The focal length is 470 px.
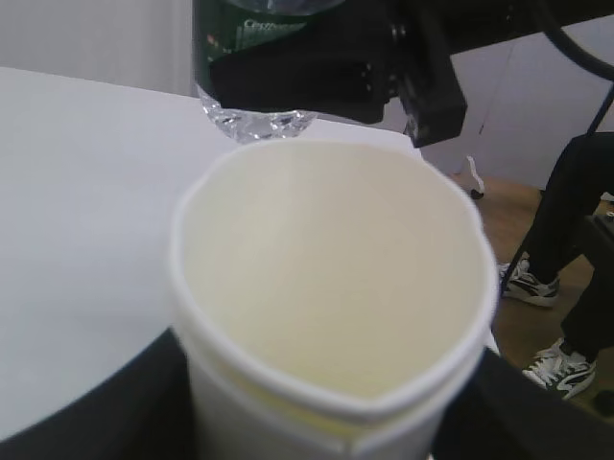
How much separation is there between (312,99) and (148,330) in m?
0.15

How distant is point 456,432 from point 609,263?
0.29 m

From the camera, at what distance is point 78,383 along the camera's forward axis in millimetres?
223

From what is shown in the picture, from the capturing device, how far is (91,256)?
0.30 m

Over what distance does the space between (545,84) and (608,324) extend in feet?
3.99

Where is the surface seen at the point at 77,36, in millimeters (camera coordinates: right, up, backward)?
(-432, 334, -895)

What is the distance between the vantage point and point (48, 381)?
22.1cm

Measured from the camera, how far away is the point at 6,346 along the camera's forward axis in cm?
23.4

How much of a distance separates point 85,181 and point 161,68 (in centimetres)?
107.5

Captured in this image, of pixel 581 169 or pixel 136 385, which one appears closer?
pixel 136 385

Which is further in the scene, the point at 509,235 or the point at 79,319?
the point at 509,235

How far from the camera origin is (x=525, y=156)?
6.829 feet

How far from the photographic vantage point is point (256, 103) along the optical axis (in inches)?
7.59

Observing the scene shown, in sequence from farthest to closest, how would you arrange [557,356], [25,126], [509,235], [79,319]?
[509,235] → [557,356] → [25,126] → [79,319]

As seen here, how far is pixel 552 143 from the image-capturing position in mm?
2043

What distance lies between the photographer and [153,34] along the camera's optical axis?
1.23m

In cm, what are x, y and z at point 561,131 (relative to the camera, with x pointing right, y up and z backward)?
(107.7, 35.0, -201.5)

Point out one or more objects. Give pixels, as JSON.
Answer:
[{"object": "cup", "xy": [331, 287]}]
